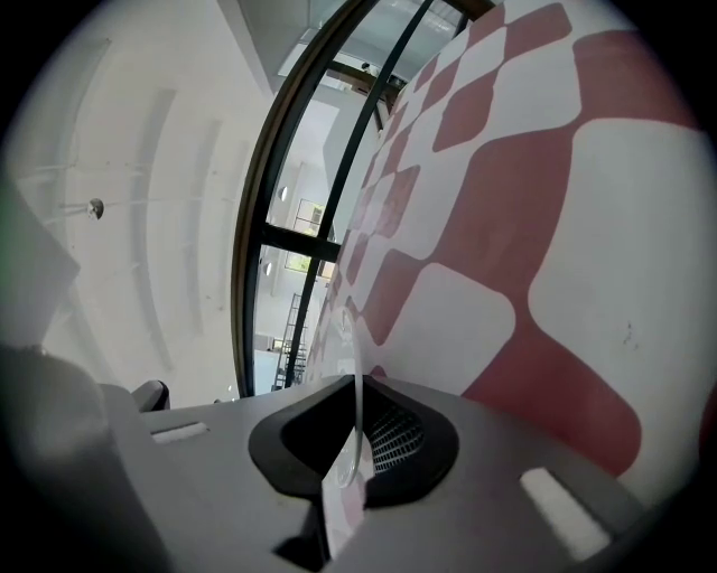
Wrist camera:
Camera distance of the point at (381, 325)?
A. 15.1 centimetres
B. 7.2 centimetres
A
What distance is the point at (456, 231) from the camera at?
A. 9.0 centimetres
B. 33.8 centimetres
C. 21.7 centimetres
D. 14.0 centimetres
A
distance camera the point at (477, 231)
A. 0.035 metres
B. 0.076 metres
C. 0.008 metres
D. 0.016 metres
B
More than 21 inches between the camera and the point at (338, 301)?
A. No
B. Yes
A
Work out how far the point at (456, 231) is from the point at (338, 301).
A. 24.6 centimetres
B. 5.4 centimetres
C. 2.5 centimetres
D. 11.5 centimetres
A
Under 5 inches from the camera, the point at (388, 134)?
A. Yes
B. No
B
